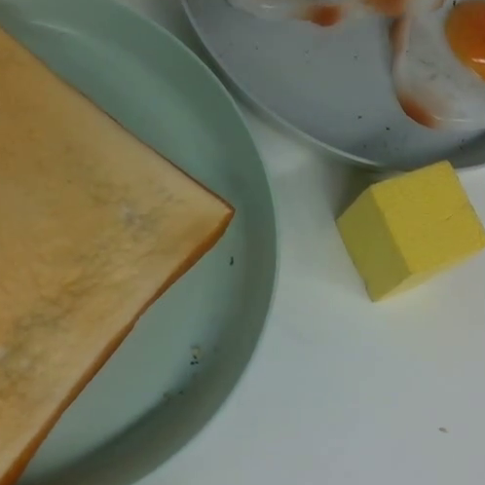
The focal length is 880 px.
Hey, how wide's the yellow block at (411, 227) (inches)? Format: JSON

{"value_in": 1.9}

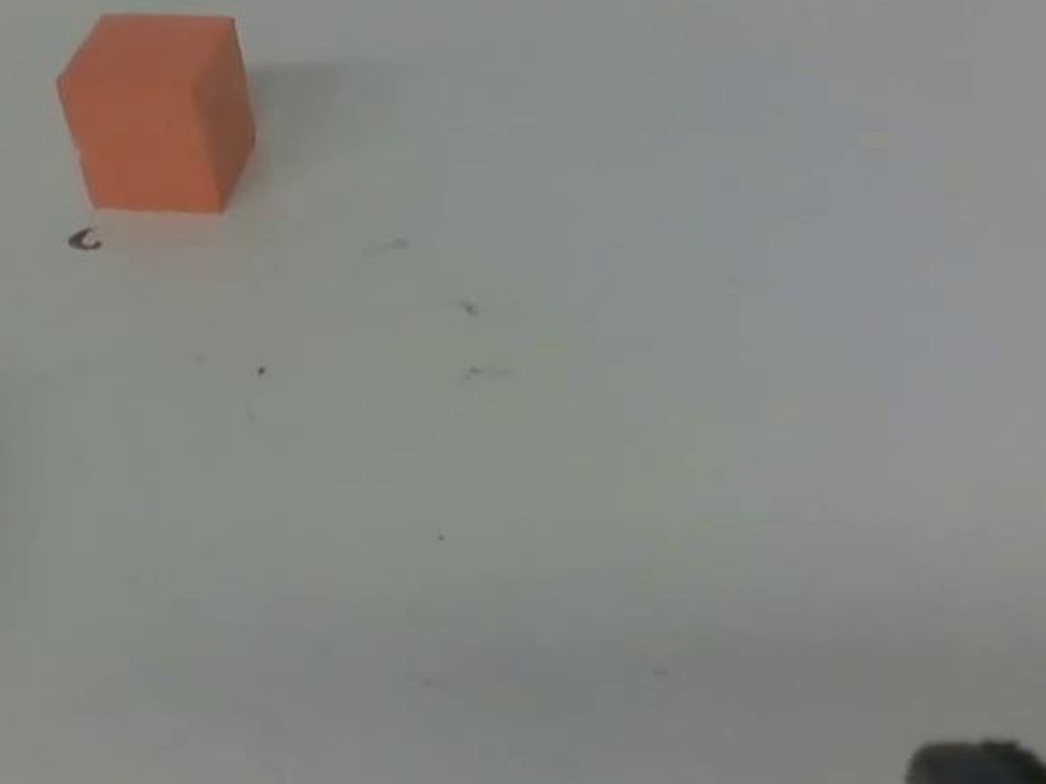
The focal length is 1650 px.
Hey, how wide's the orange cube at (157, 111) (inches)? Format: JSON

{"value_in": 1.9}

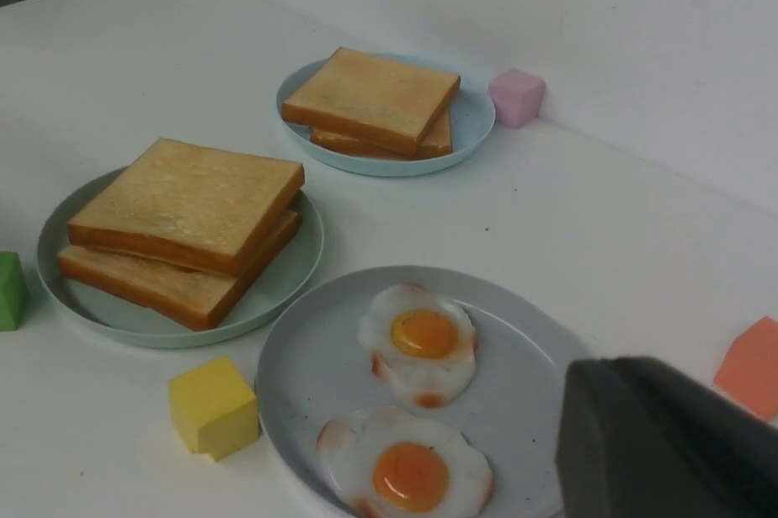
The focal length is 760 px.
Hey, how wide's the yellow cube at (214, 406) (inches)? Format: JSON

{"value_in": 1.8}

